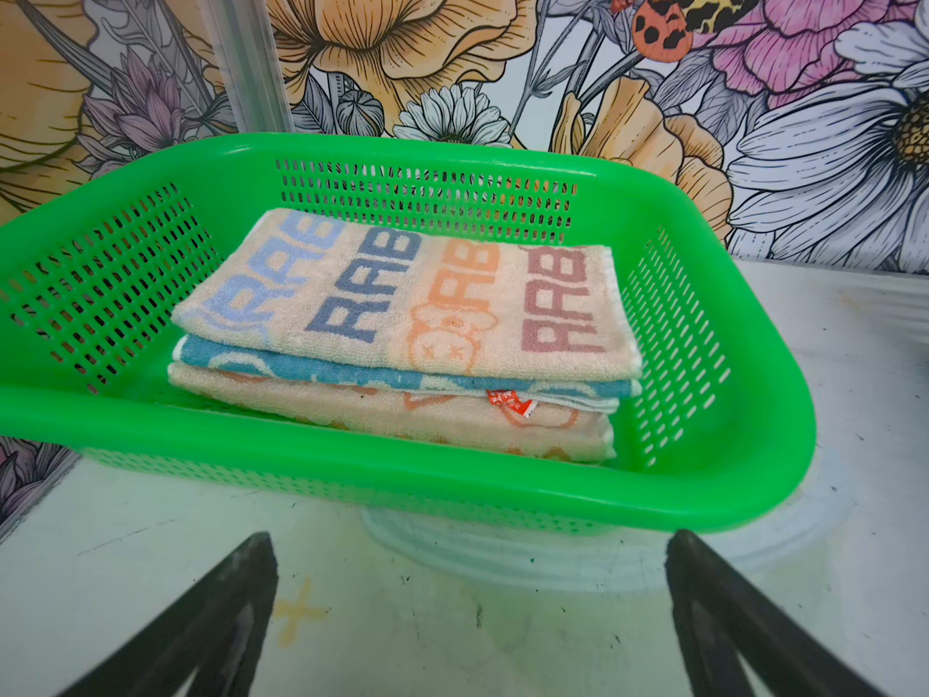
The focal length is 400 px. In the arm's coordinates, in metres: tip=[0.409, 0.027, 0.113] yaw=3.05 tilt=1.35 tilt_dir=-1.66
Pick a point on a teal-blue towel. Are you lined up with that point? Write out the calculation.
Teal-blue towel: at (350, 371)
Going straight down, the gripper lands at: (463, 679)
Error right in the picture ≈ -0.065 m
Error up in the picture ≈ 0.117 m
Picture right, in the arm's axes = (cos(yaw), sin(yaw)) = (cos(3.05), sin(3.05)) = (-0.996, 0.091)
Picture up, in the arm's axes = (-sin(yaw), cos(yaw)) = (-0.091, -0.996)
Move = error right × picture right + error up × picture up = -0.065 × (-0.996, 0.091) + 0.117 × (-0.091, -0.996) = (0.054, -0.122) m
Goal = tip + move = (0.409, 0.027) + (0.054, -0.122) = (0.463, -0.095) m
Length of the move = √(0.054² + (-0.122)²) = 0.133 m
Lined up (within 0.02 m)? 0.133 ≥ 0.02, so no
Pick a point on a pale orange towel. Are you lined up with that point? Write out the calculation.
Pale orange towel: at (412, 421)
Going straight down, the gripper lands at: (463, 679)
Error right in the picture ≈ -0.030 m
Error up in the picture ≈ 0.099 m
Picture right, in the arm's axes = (cos(yaw), sin(yaw)) = (cos(3.05), sin(3.05)) = (-0.996, 0.091)
Picture up, in the arm's axes = (-sin(yaw), cos(yaw)) = (-0.091, -0.996)
Move = error right × picture right + error up × picture up = -0.030 × (-0.996, 0.091) + 0.099 × (-0.091, -0.996) = (0.021, -0.101) m
Goal = tip + move = (0.409, 0.027) + (0.021, -0.101) = (0.430, -0.074) m
Length of the move = √(0.021² + (-0.101)²) = 0.103 m
Lined up (within 0.02 m)? 0.103 ≥ 0.02, so no
